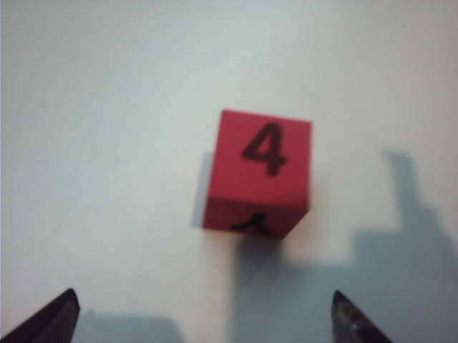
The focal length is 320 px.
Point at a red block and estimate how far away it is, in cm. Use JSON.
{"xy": [260, 184], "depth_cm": 15.7}
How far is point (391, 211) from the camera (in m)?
0.21
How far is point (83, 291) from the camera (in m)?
0.17
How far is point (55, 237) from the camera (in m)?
0.18
